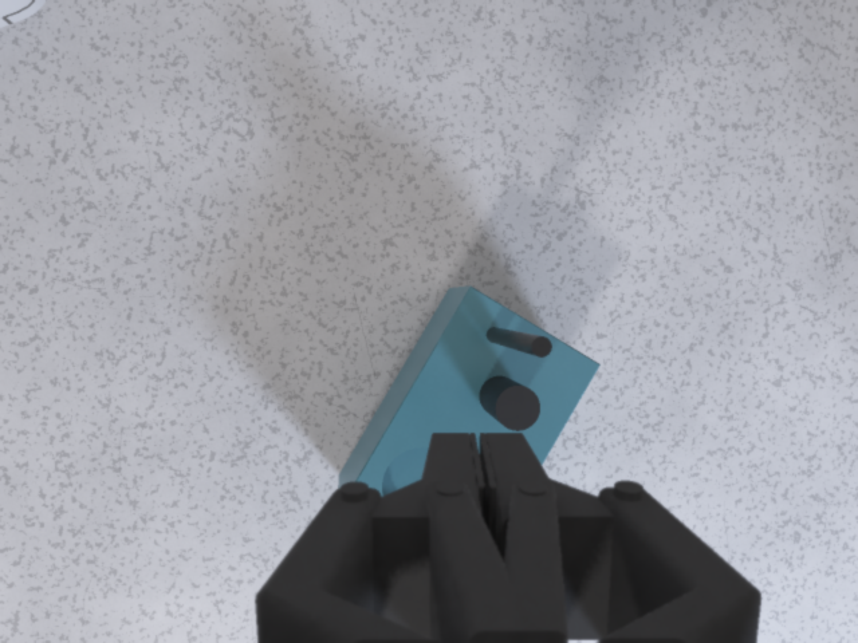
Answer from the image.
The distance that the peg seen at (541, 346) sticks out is 6.1 cm.
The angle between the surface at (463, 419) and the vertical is 90°.
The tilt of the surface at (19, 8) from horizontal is 90°.
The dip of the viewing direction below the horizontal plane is 84°.
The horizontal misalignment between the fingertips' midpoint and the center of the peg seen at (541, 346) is 3.4 cm.
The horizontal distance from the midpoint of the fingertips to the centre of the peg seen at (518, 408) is 2.5 cm.
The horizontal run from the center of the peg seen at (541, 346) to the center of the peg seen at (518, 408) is 2.1 cm.
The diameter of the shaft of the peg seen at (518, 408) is 1.4 cm.
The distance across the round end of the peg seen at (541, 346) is 0.5 cm.
